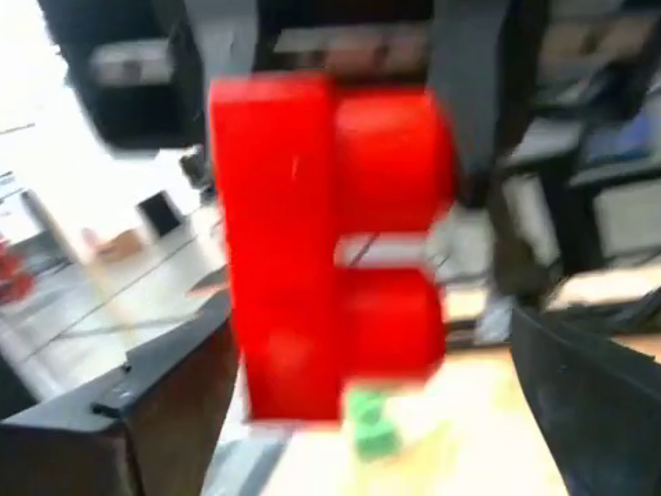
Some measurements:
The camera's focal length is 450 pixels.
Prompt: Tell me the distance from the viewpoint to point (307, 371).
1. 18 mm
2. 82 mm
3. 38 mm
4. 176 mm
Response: 2.

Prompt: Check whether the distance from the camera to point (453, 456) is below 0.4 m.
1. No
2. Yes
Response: 1.

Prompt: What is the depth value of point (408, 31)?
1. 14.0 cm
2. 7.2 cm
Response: 1.

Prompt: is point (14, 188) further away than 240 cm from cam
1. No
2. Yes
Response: 2.

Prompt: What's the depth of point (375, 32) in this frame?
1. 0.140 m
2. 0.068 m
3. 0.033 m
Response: 1.

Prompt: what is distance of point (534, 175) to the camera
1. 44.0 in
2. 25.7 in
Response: 1.

